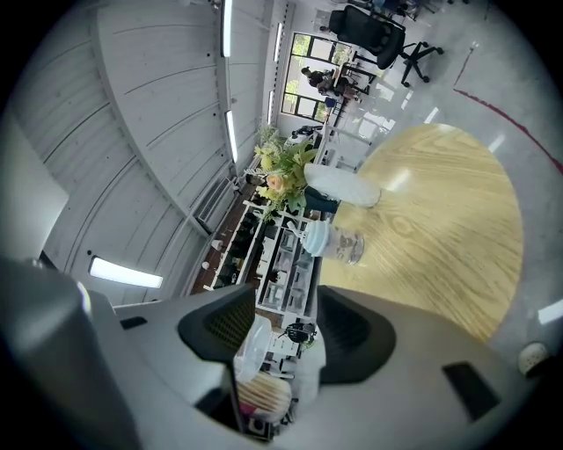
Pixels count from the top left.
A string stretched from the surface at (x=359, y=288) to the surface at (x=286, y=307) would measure 2.28 meters.
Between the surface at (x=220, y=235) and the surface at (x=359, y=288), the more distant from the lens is the surface at (x=220, y=235).
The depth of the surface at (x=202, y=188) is 2.62 meters.
